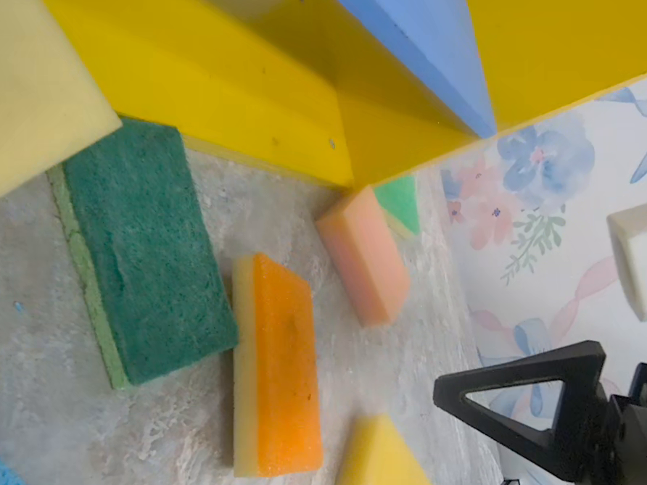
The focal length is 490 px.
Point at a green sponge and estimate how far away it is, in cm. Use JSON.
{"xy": [122, 185], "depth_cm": 22.7}
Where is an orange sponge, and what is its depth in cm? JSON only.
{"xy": [277, 439], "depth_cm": 26.1}
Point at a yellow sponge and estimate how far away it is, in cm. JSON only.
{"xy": [384, 475], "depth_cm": 35.9}
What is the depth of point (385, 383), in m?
0.451
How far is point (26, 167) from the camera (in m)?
0.177
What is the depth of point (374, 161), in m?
0.448
